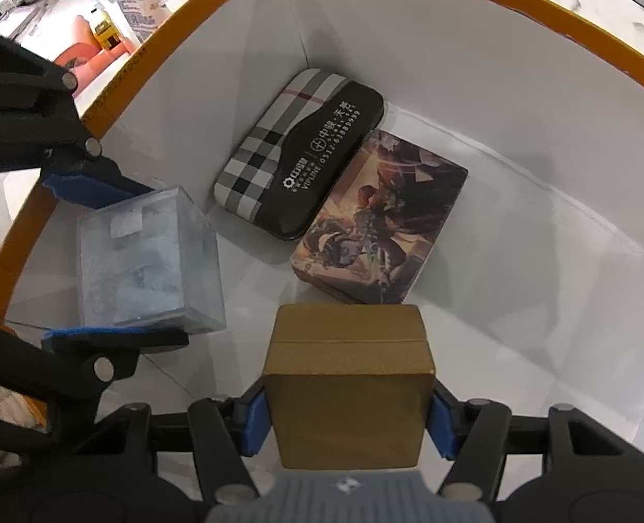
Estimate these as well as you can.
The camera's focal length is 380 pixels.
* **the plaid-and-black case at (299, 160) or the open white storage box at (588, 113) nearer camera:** open white storage box
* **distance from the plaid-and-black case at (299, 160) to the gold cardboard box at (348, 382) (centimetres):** 12.5
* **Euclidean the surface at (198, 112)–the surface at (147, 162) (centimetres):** 3.5
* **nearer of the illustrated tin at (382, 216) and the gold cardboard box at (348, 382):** gold cardboard box
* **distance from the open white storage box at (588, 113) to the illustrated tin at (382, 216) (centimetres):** 11.0
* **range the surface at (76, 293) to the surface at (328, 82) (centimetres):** 17.4
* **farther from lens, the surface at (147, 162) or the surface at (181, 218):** surface at (147, 162)
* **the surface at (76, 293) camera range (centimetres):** 14.3
